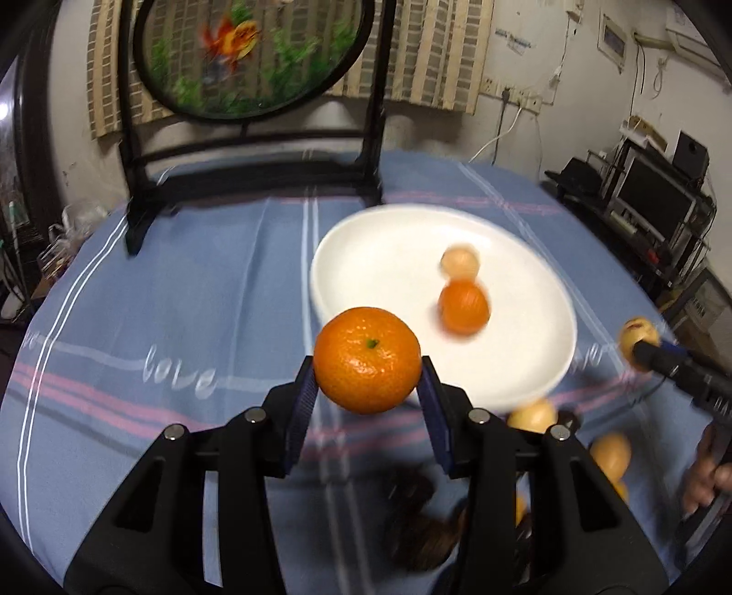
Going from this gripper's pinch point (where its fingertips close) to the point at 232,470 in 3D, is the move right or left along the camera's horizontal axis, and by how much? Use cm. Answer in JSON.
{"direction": "left", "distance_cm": 3.1}

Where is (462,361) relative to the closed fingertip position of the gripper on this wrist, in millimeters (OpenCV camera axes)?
(77, 22, 79)

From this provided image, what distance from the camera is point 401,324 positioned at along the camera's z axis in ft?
0.366

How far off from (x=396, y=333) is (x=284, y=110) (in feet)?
1.043

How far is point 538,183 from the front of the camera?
1112mm

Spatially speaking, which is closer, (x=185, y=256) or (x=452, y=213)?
(x=185, y=256)

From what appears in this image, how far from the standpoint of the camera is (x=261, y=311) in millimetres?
228

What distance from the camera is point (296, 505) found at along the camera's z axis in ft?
0.418

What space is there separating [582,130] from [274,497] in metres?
1.656

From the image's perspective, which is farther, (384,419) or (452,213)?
(452,213)

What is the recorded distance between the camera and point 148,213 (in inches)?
11.89

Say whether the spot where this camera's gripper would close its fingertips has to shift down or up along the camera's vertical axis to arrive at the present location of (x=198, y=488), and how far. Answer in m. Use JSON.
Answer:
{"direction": "down", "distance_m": 0.021}

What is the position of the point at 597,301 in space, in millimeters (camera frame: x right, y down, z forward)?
(301, 15, 274)

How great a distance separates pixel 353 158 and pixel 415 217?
26.3 cm

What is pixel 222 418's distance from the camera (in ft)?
0.517

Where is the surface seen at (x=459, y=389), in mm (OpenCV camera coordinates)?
(32, 35, 90)

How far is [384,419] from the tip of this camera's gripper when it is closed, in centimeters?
6.9

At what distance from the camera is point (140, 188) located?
27.6 centimetres

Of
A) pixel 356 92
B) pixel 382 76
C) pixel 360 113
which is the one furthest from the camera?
pixel 360 113

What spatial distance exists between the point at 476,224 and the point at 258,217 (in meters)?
0.272

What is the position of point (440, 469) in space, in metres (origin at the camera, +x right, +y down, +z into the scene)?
(0.048, 0.116, 0.151)

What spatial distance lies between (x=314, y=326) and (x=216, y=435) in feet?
0.513

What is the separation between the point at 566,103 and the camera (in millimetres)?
832

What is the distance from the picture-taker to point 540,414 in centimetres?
15.2

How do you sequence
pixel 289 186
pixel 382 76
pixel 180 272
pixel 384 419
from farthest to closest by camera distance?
pixel 289 186, pixel 382 76, pixel 180 272, pixel 384 419

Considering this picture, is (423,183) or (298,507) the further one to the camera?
(423,183)
